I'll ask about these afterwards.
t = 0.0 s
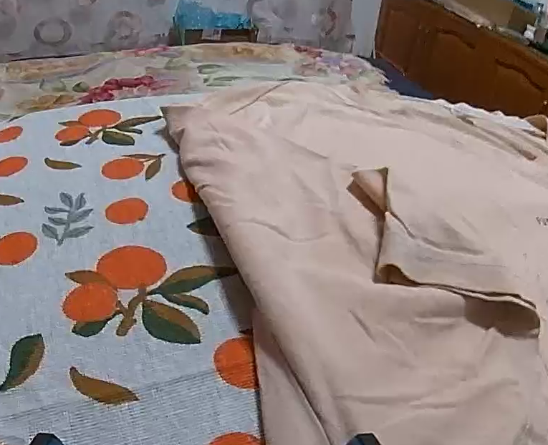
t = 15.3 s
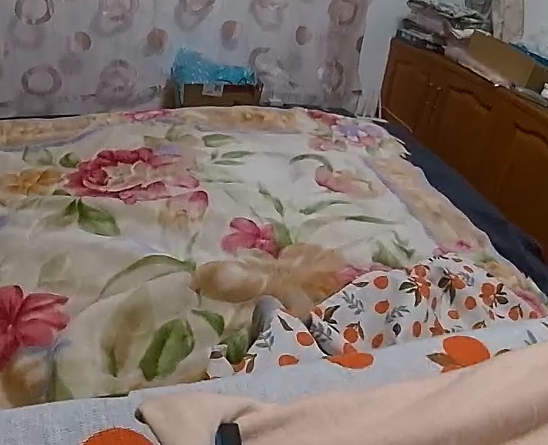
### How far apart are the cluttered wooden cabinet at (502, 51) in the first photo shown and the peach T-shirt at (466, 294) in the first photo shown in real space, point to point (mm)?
About 1665 mm.

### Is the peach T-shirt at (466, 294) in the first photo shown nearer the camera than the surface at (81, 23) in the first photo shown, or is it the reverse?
It looks like the peach T-shirt at (466, 294) in the first photo shown is nearer.

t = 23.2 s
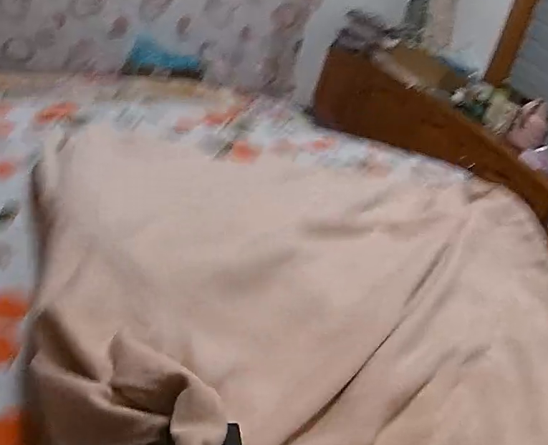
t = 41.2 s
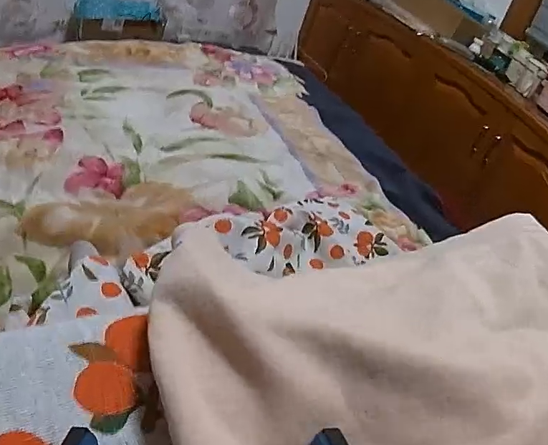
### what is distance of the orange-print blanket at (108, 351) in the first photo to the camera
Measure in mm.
About 130 mm from the camera.

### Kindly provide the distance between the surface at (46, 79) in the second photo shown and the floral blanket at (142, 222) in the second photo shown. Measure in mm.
Best guess: 1209 mm.

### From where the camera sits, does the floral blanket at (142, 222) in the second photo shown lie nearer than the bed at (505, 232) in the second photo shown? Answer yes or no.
Yes

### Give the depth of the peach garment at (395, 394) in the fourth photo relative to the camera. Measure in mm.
Estimated at 119 mm.

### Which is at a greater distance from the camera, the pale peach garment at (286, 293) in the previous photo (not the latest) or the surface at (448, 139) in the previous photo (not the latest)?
It's the surface at (448, 139) in the previous photo (not the latest).

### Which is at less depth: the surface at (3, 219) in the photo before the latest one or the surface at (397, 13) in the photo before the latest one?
The surface at (3, 219) in the photo before the latest one is closer.

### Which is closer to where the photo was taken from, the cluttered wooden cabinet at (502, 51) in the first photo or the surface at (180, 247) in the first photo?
Pretty sure it's the surface at (180, 247) in the first photo.

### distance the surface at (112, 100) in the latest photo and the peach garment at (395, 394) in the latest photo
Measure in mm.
~818 mm

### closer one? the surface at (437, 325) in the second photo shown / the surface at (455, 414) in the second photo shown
It looks like the surface at (455, 414) in the second photo shown is nearer.

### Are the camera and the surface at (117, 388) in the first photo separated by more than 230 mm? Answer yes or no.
No

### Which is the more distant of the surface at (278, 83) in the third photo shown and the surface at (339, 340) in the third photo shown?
The surface at (278, 83) in the third photo shown is further.

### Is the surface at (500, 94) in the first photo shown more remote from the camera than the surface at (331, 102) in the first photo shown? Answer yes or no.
Yes

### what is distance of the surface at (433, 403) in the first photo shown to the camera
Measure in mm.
129 mm or so.

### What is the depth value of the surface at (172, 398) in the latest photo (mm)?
Looks like 111 mm.

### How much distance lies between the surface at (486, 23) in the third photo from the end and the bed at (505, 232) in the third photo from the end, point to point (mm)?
Best guess: 1332 mm.

